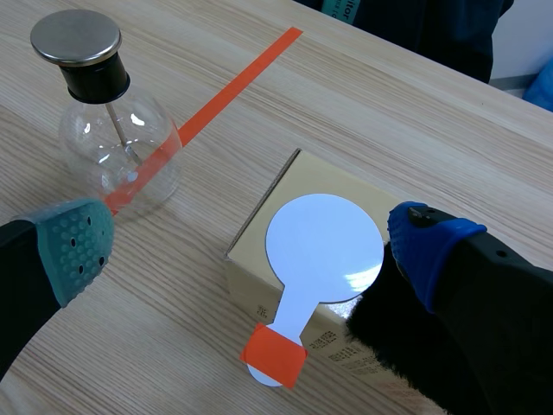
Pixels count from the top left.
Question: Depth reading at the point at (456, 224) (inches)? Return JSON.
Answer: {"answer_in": 3.5}

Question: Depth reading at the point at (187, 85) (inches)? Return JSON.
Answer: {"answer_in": 15.9}

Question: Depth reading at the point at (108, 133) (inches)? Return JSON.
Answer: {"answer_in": 9.5}

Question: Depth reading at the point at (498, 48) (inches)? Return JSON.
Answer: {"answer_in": 52.9}

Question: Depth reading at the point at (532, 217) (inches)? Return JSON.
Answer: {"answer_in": 14.0}

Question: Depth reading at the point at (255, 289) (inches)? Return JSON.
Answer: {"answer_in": 8.2}

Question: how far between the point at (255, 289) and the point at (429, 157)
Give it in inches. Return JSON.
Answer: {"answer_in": 10.8}

